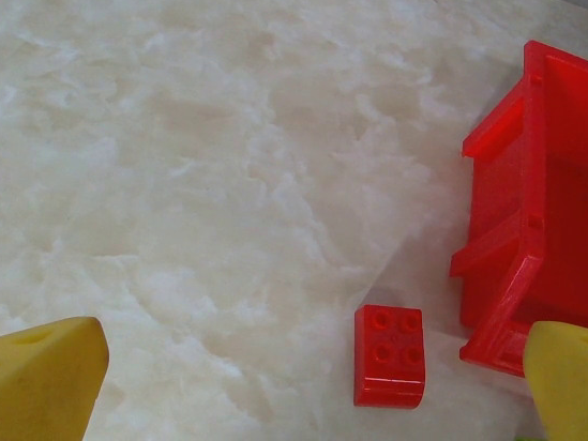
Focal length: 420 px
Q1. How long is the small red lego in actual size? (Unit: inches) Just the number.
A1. 2

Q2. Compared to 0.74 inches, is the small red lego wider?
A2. yes

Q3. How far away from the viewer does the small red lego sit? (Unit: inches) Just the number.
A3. 8

